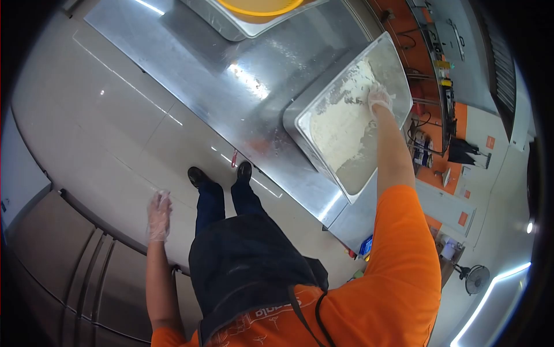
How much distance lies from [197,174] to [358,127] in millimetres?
1044

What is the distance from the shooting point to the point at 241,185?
4.257 ft

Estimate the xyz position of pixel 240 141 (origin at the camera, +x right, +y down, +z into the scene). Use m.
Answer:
(-0.075, -0.099, 0.435)

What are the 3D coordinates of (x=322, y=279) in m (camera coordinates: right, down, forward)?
(0.168, 0.317, 0.491)

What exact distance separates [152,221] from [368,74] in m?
0.907

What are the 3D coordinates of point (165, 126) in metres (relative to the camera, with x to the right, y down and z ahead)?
(-0.700, -0.366, 0.985)

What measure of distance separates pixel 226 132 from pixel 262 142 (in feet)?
0.322

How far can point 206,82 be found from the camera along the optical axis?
1.128 feet

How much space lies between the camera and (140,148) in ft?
3.036

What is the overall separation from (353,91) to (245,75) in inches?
15.51

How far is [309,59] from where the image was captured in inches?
16.61

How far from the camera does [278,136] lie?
0.474m

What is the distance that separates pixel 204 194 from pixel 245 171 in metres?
0.360

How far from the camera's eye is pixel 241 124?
1.377 feet

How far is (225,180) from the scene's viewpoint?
1.274 meters

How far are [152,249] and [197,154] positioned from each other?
3.137 ft

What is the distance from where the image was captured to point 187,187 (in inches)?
48.57

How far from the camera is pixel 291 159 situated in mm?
517
